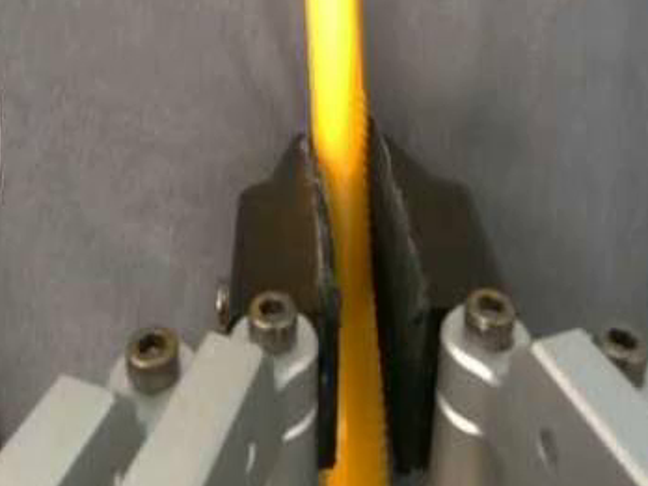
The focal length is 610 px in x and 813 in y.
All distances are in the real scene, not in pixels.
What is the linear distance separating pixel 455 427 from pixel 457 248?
0.078 feet

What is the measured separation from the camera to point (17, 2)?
0.478ft

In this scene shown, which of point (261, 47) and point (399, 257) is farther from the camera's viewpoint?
point (261, 47)

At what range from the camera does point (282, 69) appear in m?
0.16

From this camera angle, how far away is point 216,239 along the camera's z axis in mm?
153

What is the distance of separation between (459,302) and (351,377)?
0.04m

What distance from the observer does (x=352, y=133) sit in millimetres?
140

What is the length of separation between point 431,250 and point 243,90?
0.227ft

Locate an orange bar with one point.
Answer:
[330, 12]

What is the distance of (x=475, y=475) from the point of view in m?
0.10

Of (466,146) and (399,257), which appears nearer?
(399,257)

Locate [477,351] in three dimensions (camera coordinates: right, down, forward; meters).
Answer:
(0.022, 0.012, 0.092)

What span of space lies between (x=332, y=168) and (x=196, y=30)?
0.05 metres

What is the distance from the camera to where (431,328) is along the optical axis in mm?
99

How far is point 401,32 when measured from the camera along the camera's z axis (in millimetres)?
168

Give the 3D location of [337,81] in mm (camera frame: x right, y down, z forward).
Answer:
(3, -28, 141)

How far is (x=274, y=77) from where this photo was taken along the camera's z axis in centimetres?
15.7
